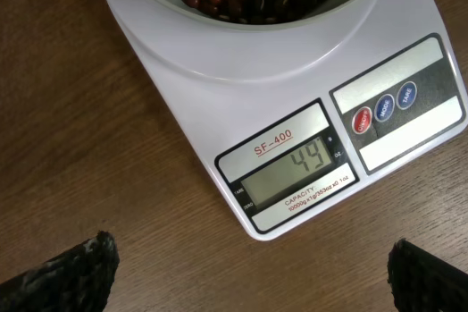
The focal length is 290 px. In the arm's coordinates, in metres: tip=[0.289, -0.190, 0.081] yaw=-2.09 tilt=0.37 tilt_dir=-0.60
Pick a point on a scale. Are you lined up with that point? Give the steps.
Scale: pixel (419, 71)
Spot straight below the gripper: (253, 199)
Offset right in the picture ≈ 0.093 m
Offset up in the picture ≈ 0.074 m
Picture right, in the arm's axes = (cos(yaw), sin(yaw)) = (cos(-2.09), sin(-2.09)) = (-0.496, -0.868)
Picture up, in the arm's axes = (-sin(yaw), cos(yaw)) = (0.868, -0.496)
Move = offset right × picture right + offset up × picture up = 0.093 × (-0.496, -0.868) + 0.074 × (0.868, -0.496) = (0.018, -0.117) m
Target = tip + move = (0.289, -0.190) + (0.018, -0.117) = (0.307, -0.307) m
Length of the move = √(0.018² + (-0.117)²) = 0.118 m
Lined up (within 0.02 m)? 0.118 ≥ 0.02, so no
